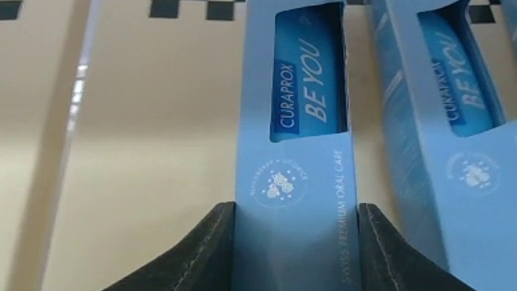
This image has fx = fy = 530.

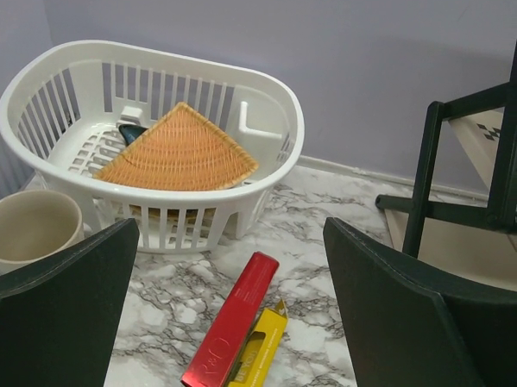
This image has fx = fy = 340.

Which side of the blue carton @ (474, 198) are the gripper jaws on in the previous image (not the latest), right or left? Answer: left
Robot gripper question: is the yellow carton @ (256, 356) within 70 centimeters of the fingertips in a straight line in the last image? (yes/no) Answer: Yes.
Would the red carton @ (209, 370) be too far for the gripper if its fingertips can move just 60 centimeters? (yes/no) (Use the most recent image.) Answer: No.
